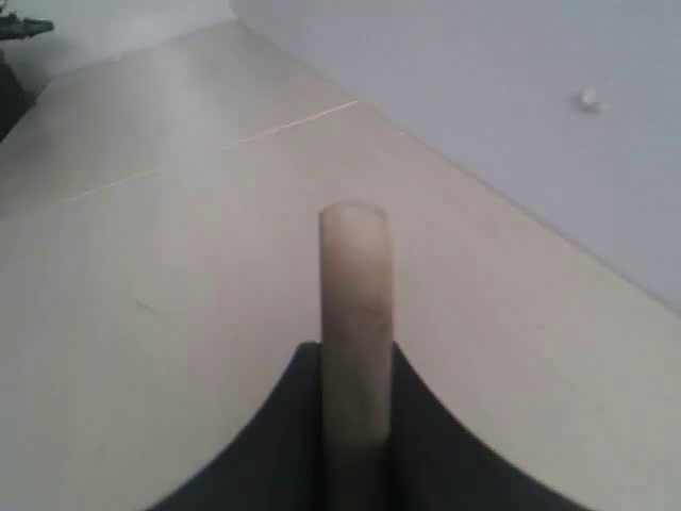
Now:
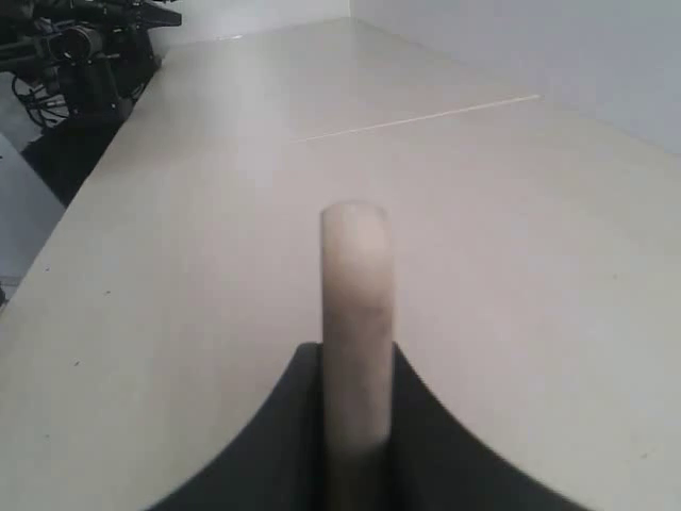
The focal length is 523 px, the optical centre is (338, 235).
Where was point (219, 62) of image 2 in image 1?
[91, 88]
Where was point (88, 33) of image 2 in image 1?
out of view
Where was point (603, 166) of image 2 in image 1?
[379, 181]
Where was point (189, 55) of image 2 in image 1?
[67, 83]
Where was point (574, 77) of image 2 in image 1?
[375, 84]
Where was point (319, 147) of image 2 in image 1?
[138, 187]
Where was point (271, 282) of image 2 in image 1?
[22, 364]
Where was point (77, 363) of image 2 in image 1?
out of view
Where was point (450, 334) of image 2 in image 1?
[157, 404]
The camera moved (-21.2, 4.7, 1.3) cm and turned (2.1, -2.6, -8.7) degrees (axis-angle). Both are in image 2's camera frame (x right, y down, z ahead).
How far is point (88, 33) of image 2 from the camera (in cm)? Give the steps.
In image 1: out of view, so can't triangulate
Depth by eye: about 96.3 cm
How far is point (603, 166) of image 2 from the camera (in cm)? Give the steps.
In image 1: (379, 181)
Lens distortion: small
With the camera's turn undone = (379, 181) rotated by (-2.1, 2.6, 8.7) degrees = (409, 209)
Disparity in x = 409 - 603 = -194 px
Pixels from centre = 409 - 338 = 71 px
Depth = (focal length * move right - pixels from centre * move ahead) / disparity = (523 * (-21.2) - 71 * 1.3) / (-194) = (-11087.6 - 92.3) / (-194) = -11179.9 / (-194) = 57.6 cm
